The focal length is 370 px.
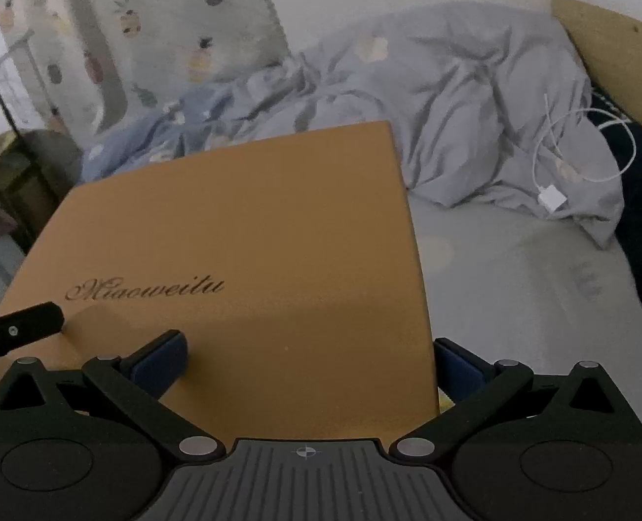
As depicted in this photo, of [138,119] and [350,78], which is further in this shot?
[138,119]

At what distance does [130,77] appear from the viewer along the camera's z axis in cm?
112.1

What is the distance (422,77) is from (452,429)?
0.91 metres

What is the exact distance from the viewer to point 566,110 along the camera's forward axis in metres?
0.72

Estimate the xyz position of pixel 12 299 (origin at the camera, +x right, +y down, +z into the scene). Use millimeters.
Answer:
(-193, 27, 173)

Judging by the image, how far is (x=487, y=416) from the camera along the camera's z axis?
0.07 metres

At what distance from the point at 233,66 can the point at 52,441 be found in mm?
1286

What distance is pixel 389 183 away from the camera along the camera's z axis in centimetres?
17.5

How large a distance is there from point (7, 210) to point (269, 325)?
1.50 m

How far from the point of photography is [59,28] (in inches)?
36.42

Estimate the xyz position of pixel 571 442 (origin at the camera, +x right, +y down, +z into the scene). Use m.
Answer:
(0.047, 0.034, 0.051)

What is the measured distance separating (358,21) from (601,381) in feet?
4.01

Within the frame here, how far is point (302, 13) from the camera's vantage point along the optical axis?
3.263 feet

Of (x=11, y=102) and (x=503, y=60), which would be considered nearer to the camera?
(x=503, y=60)

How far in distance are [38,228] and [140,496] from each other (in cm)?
163.9

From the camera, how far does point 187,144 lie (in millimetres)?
933

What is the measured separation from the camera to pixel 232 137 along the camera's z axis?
981 mm

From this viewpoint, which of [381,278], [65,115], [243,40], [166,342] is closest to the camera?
[166,342]

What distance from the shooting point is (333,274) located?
14.8 cm

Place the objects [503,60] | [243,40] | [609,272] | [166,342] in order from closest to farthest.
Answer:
[166,342], [609,272], [503,60], [243,40]

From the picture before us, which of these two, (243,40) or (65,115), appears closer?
(243,40)

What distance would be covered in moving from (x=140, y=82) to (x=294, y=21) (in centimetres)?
60.3

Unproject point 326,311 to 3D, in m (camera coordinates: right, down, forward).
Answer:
(0.002, 0.019, 0.138)
